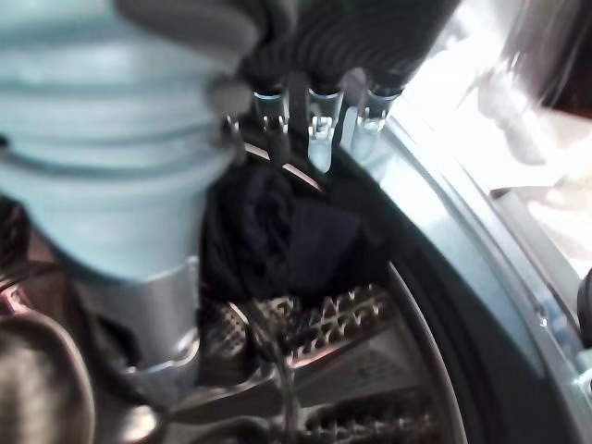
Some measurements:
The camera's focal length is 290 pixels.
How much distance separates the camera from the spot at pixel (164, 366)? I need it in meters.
0.129 m
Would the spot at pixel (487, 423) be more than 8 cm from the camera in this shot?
Yes
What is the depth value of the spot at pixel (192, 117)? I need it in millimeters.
62 mm
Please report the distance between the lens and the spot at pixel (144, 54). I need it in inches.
1.9 in
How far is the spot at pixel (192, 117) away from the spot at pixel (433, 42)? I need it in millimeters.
59 mm
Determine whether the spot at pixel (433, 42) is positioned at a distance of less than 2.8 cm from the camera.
No
